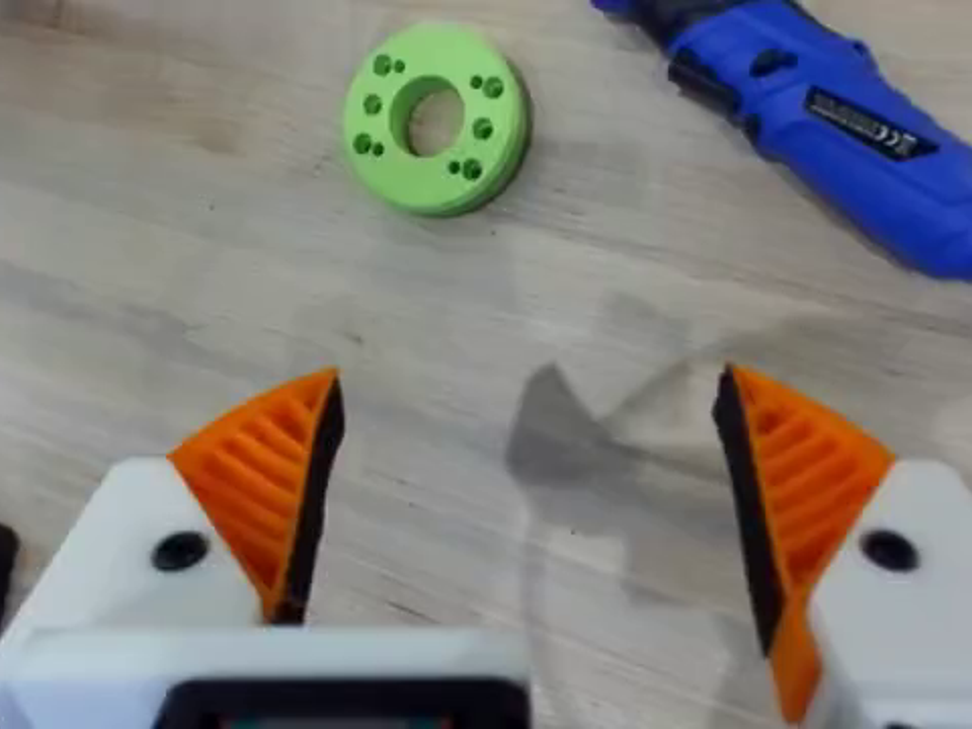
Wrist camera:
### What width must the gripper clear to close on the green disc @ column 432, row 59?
about 91 mm

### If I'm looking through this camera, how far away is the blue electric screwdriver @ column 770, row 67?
about 292 mm

